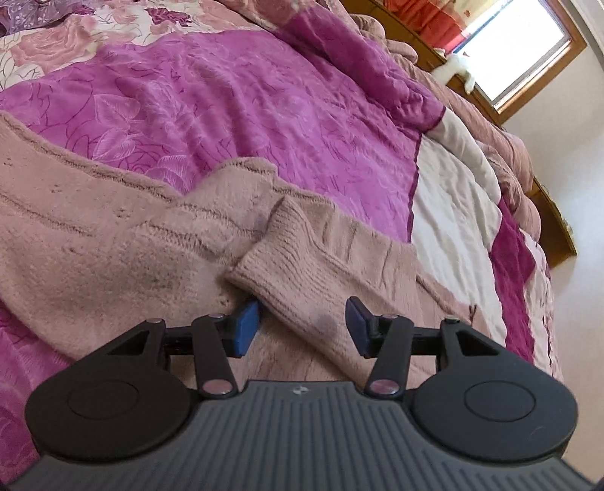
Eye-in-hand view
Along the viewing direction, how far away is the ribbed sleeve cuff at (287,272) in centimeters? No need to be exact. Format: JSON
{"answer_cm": 16}
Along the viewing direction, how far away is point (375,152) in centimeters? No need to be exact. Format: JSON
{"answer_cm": 41}
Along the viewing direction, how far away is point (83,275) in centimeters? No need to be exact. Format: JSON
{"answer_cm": 9}
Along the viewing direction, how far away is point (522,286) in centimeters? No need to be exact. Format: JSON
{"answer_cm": 54}
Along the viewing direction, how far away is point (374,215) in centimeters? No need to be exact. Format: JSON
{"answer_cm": 31}
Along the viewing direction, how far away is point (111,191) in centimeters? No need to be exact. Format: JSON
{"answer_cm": 14}
